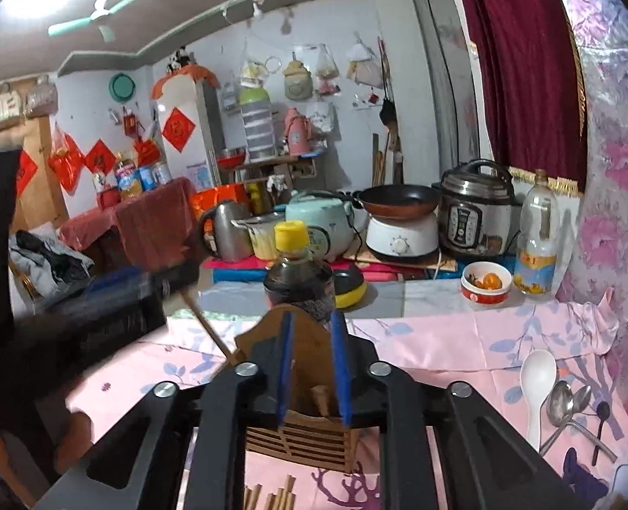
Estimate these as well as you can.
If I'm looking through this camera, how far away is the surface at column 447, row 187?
27.8 inches.
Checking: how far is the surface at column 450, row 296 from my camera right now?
22.1 inches.
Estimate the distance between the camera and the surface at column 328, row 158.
87.2 inches.
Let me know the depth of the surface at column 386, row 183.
83.5 inches.
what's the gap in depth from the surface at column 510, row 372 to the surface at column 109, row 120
61.0 inches.
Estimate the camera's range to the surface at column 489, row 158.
33.1 inches.
